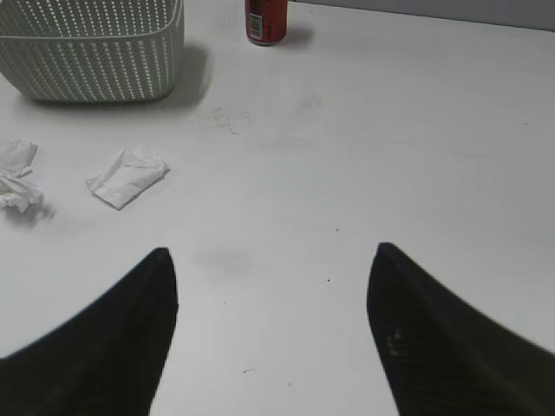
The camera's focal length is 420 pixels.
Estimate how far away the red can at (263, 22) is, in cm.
54.3
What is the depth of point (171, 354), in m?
0.317
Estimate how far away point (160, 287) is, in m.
0.104
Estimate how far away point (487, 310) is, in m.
0.340
